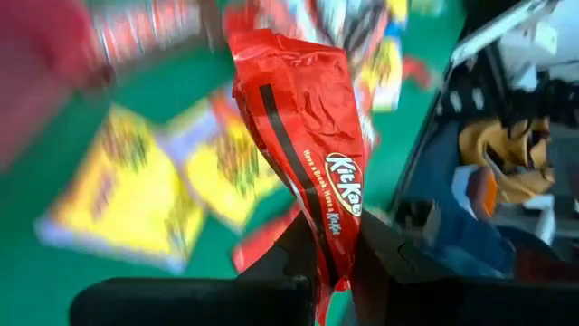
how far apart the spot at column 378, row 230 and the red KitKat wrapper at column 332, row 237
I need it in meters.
Looks like 0.013m.

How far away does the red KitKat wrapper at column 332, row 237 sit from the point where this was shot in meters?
Around 0.081m.

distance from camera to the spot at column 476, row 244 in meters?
I'd say 0.549m.

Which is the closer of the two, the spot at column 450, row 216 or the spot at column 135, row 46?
The spot at column 135, row 46.

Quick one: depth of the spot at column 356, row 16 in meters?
The depth is 0.292m.

